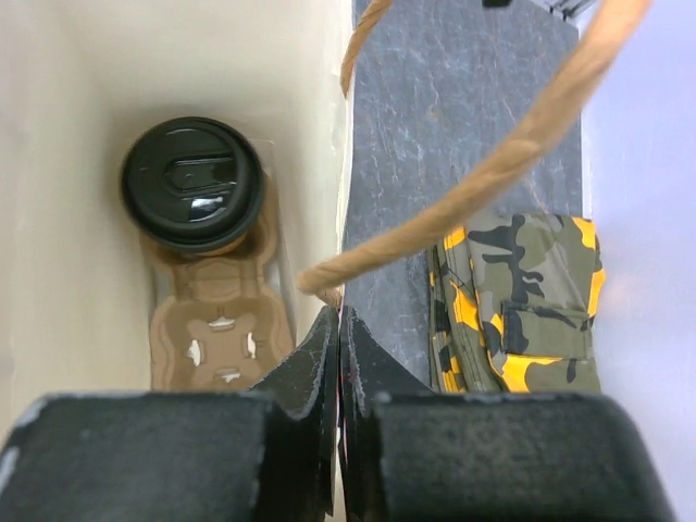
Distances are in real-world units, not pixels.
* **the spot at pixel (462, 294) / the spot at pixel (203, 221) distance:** 28.1 cm
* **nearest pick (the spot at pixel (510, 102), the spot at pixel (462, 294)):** the spot at pixel (462, 294)
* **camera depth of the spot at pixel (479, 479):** 3.0 cm
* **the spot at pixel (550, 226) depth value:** 51.9 cm
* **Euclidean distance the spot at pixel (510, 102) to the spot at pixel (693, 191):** 24.4 cm
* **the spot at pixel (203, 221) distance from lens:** 27.2 cm
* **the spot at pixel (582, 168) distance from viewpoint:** 62.2 cm
